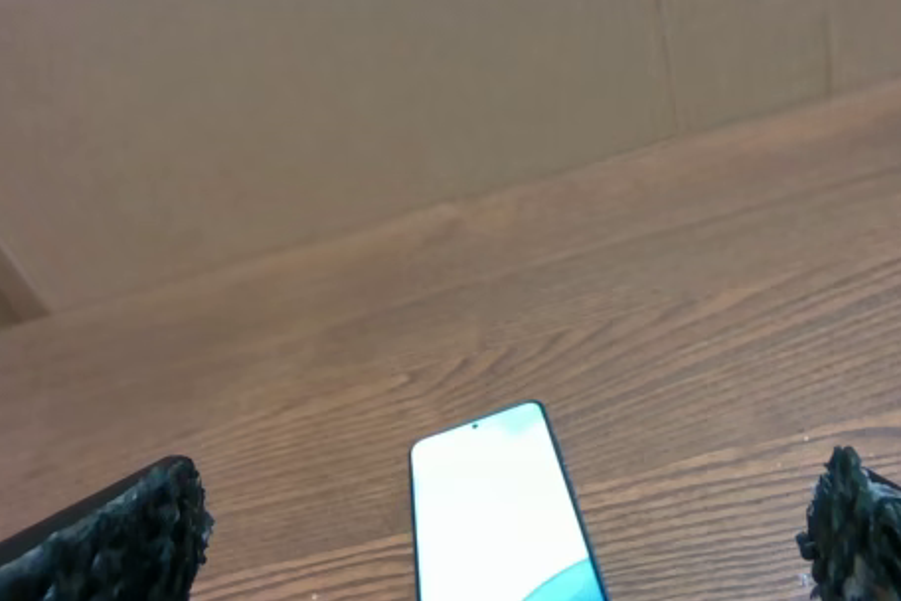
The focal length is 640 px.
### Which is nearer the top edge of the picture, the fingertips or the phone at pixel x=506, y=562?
the fingertips

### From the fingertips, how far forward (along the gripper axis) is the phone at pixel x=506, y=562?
4.5 in

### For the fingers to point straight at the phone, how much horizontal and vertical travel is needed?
0.2 in left; 6.1 in down

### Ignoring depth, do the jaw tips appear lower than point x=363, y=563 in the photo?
no

